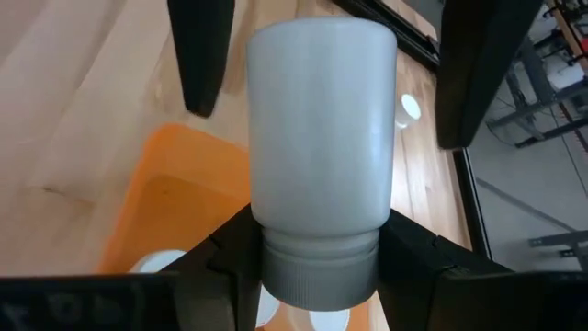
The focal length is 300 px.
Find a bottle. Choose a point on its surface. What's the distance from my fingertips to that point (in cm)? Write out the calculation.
Where the fingertips would meet: at (321, 216), depth ≈ 10.9 cm
Bottle: at (322, 59), depth ≈ 7.1 cm
Forward = object depth - fingertip depth = 7.1 - 10.9 = -3.8 cm
Right of the fingertips ≈ -0.4 cm
Down from the fingertips ≈ -4.4 cm
Total distance = √(forward² + right² + down²) = √((-3.8)² + (-0.4)² + (-4.4)²) = 5.8 cm
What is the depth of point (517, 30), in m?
0.069
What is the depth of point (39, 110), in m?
0.217
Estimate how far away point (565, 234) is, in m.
2.565
